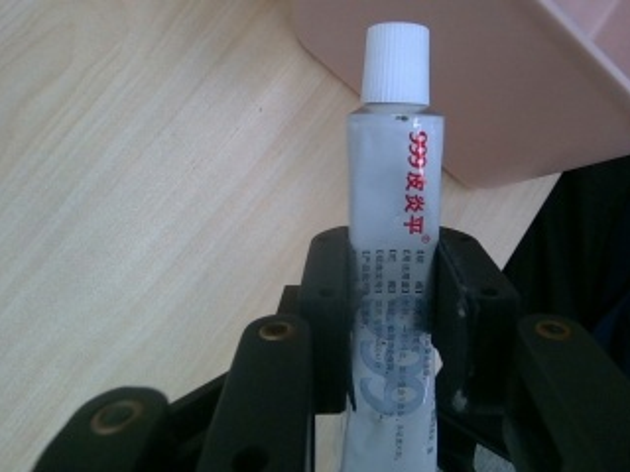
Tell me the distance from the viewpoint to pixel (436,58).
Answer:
0.156 m
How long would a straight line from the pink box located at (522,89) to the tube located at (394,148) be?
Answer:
0.077 m
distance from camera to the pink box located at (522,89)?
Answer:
0.139 m
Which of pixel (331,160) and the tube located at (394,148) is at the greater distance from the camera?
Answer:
pixel (331,160)
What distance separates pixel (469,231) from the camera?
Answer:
0.238 m
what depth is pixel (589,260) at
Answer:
0.328 m
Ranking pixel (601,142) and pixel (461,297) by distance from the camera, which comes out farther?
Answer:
pixel (601,142)
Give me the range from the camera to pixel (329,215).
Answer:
0.225 m
